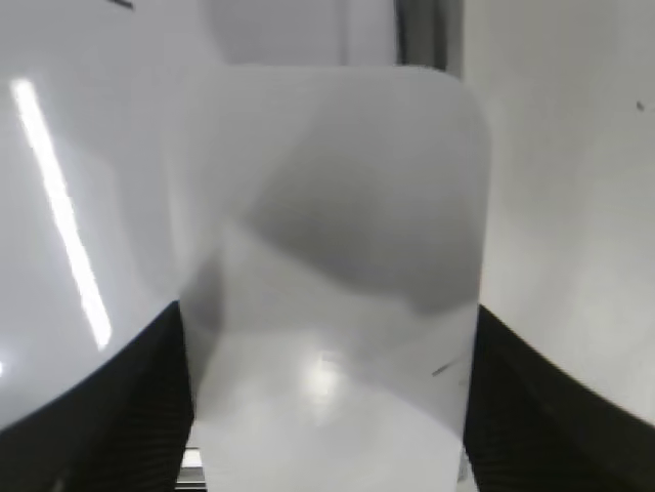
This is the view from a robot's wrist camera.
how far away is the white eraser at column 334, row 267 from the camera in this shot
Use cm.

I'd estimate 10.5 cm.

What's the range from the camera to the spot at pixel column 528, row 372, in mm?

About 85 mm.

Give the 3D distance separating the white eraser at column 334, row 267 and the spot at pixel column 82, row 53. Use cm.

The distance is about 11.2 cm.

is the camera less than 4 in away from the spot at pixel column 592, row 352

No.

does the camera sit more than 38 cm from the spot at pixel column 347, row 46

No.

